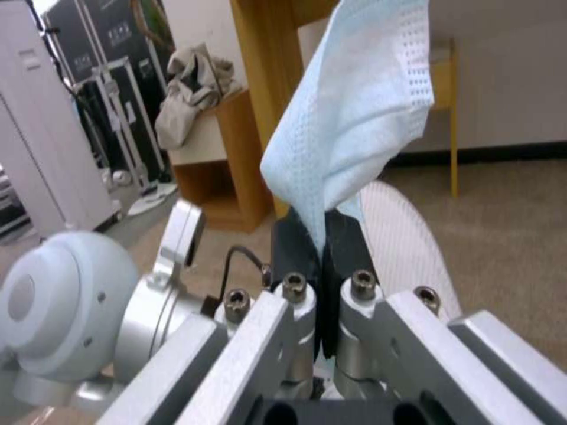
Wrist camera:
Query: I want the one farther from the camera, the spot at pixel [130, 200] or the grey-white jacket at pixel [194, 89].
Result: The spot at pixel [130, 200]
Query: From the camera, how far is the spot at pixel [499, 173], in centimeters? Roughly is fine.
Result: 111 cm
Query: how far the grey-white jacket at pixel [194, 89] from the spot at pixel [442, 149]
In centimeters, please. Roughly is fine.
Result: 108 cm
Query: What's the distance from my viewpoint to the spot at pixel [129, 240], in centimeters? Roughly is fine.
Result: 175 cm
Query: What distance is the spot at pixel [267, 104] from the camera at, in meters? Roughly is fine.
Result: 1.12 m
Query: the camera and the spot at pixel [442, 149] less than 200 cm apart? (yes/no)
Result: Yes
